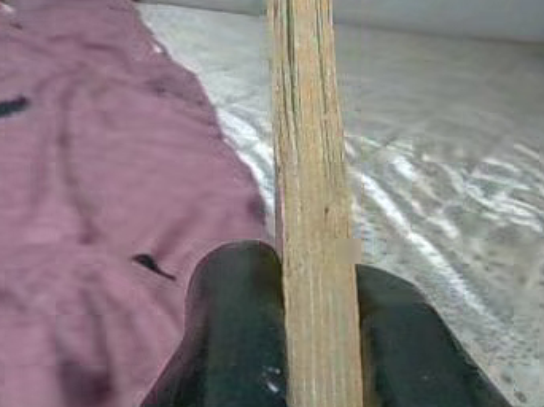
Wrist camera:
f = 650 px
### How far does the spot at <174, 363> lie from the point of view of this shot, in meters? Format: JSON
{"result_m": 0.07}

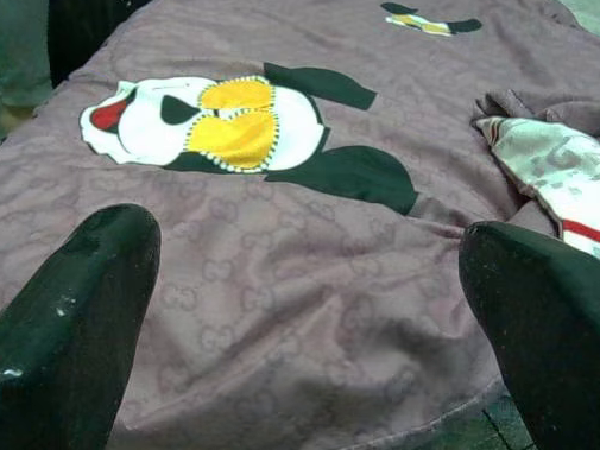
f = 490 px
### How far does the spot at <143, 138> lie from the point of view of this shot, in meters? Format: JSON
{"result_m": 0.34}

